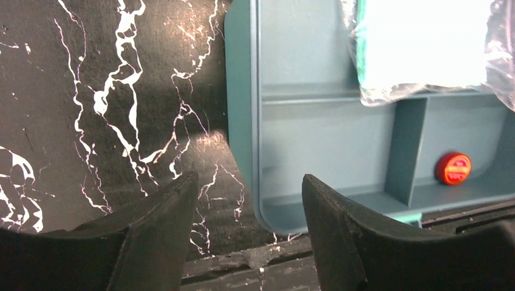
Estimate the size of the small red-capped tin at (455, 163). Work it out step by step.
Real size ≈ 2.6 cm
Endpoints: (445, 183), (461, 152)
Size in pixels = √((461 − 445)² + (183 − 152)²) = 35 px
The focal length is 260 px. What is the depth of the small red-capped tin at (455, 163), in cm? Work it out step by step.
Depth = focal length × real size / size in pixels = 260 × 2.6 / 35 = 19.3 cm
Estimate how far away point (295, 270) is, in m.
0.338
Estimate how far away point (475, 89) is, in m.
0.169
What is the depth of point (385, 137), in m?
0.181
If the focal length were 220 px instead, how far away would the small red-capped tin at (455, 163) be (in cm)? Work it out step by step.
Depth = focal length × real size / size in pixels = 220 × 2.6 / 35 = 16.3 cm
